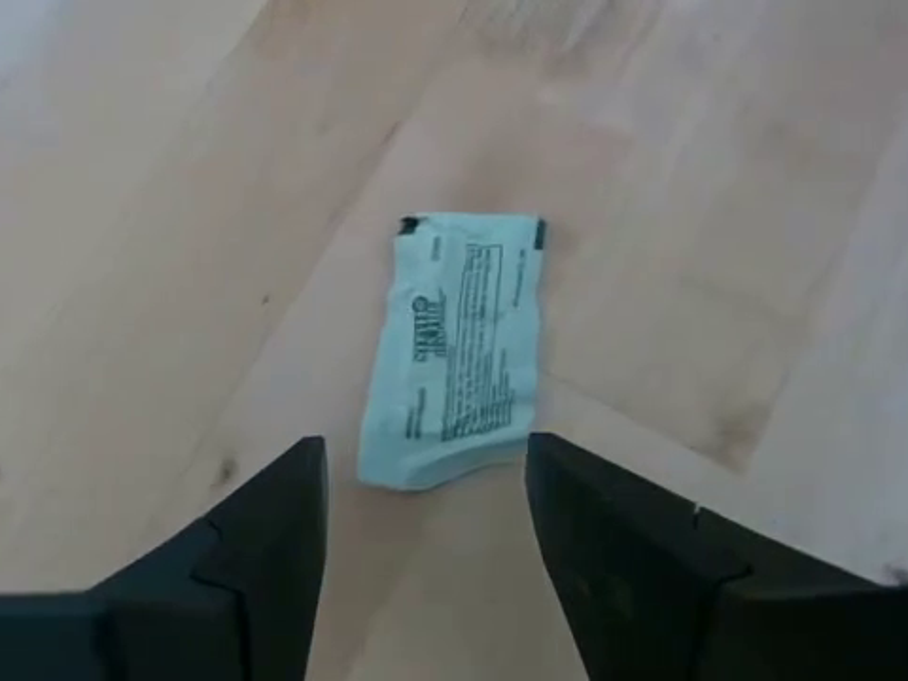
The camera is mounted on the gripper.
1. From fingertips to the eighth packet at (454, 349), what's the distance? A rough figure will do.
roughly 2 centimeters
